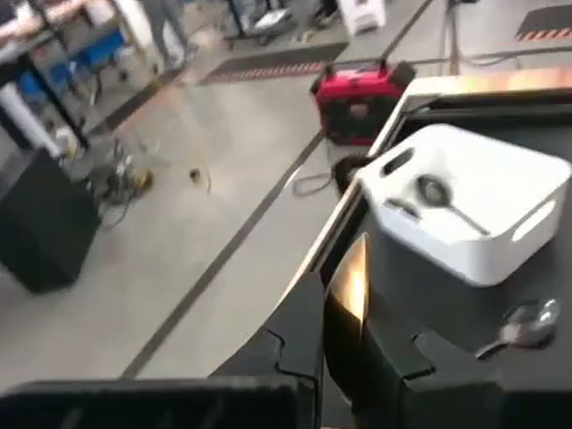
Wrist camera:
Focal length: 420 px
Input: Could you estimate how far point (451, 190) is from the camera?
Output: 0.54 metres
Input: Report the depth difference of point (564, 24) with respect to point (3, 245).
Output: 0.51 metres
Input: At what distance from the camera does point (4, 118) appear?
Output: 2.80 metres
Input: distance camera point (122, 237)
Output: 2.42 metres
